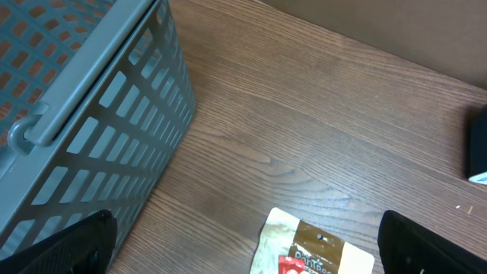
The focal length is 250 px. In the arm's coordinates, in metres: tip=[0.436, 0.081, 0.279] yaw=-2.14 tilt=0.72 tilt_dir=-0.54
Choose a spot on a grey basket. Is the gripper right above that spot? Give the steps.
Grey basket: at (92, 114)
Spot straight below the gripper: (247, 210)
Error right in the image ≈ -0.105 m
Error up in the image ≈ 0.066 m
Image right, in the arm's axes = (cos(yaw), sin(yaw)) = (cos(-2.14), sin(-2.14)) = (-0.539, -0.842)
Image up, in the arm's axes = (-sin(yaw), cos(yaw)) = (0.842, -0.539)
Move = error right × image right + error up × image up = -0.105 × (-0.539, -0.842) + 0.066 × (0.842, -0.539) = (0.112, 0.053) m
Target = tip + move = (0.436, 0.081) + (0.112, 0.053) = (0.548, 0.134) m
Length of the move = √(0.112² + 0.053²) = 0.124 m
Lined up (within 0.02 m)? 0.124 ≥ 0.02, so no
